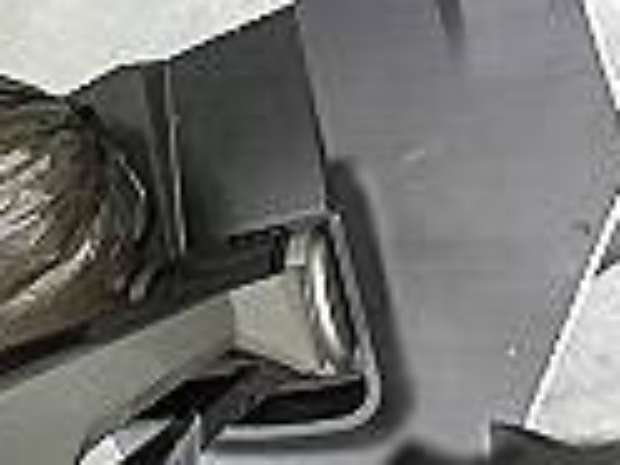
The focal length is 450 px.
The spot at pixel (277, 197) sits 46cm from the camera.
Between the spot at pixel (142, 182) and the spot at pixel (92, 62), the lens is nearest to the spot at pixel (142, 182).
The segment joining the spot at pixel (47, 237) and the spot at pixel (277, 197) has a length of 22cm.
